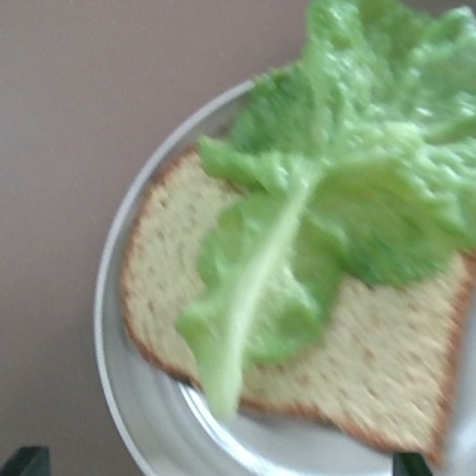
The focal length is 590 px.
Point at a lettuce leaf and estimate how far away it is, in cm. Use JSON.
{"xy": [372, 151], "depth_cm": 20.7}
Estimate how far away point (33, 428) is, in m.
0.271
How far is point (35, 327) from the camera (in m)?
0.288
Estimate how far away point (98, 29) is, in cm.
33.1
